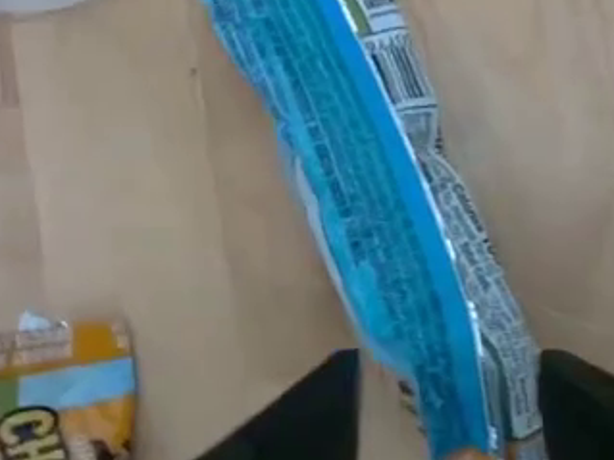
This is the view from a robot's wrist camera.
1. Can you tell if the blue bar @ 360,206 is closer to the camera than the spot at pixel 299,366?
yes
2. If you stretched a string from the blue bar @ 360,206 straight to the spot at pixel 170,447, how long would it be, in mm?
77 millimetres
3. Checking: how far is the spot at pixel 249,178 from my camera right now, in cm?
15.3 centimetres
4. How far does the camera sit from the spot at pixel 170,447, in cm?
15.3 centimetres
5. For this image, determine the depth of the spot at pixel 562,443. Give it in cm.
8.9 centimetres
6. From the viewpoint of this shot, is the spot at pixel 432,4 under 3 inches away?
no
